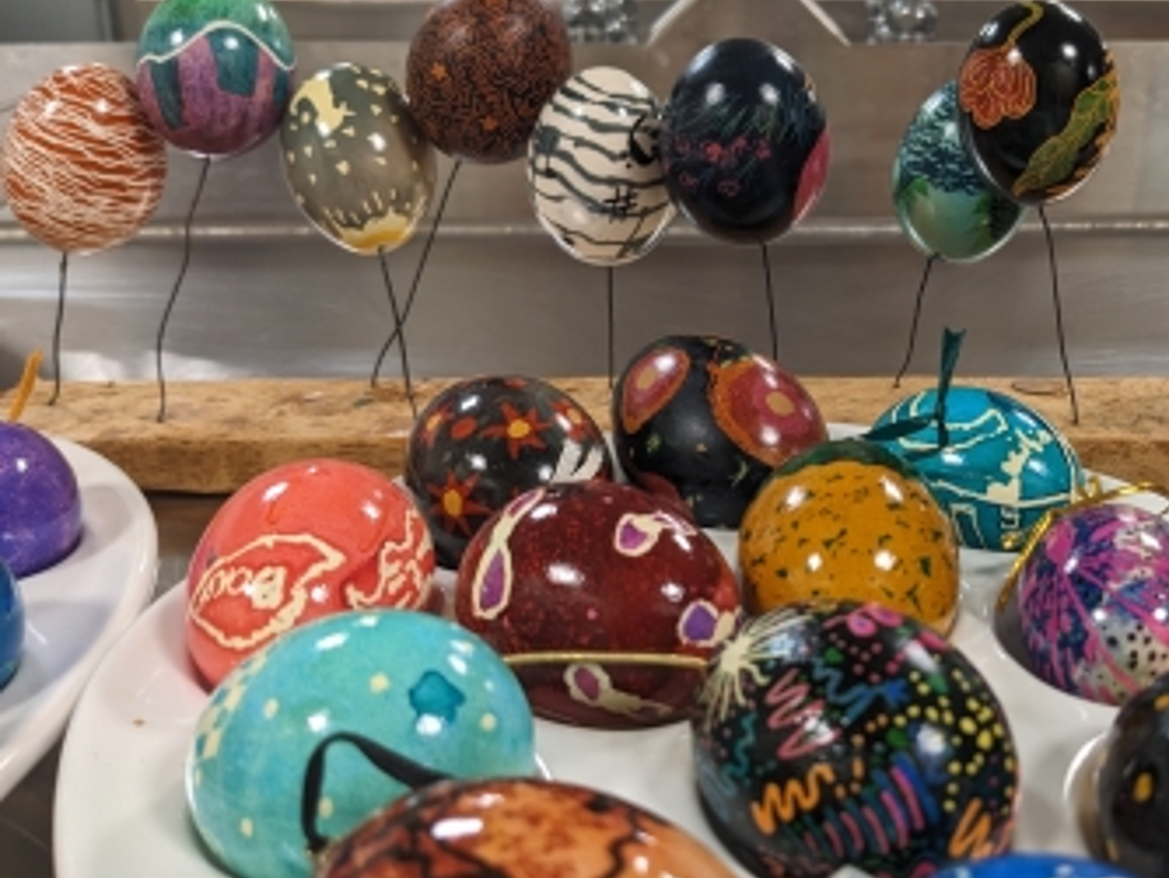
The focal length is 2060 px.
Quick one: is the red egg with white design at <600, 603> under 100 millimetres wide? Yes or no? Yes
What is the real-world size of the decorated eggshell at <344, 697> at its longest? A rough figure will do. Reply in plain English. The longest measurement of the decorated eggshell at <344, 697> is around 56 millimetres.
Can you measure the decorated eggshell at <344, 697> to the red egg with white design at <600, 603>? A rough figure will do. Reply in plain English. The segment joining the decorated eggshell at <344, 697> and the red egg with white design at <600, 603> has a length of 55 millimetres.
